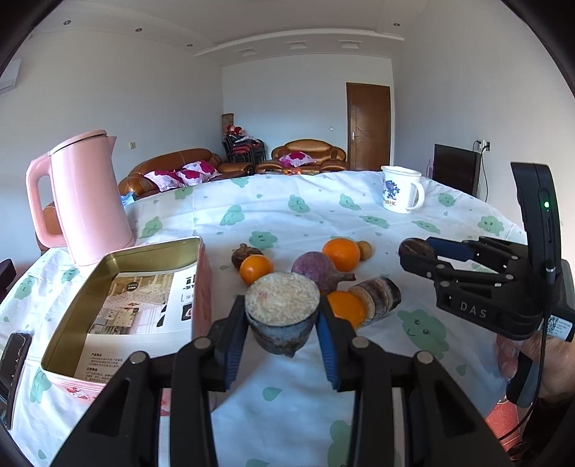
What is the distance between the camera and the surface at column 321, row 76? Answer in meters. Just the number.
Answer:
3.299
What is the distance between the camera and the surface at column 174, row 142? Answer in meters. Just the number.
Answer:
2.884
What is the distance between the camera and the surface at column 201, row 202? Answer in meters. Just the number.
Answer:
0.442
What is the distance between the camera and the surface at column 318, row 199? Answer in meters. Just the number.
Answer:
0.490
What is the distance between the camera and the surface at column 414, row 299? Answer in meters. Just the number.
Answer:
0.204
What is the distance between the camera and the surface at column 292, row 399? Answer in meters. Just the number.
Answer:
0.127
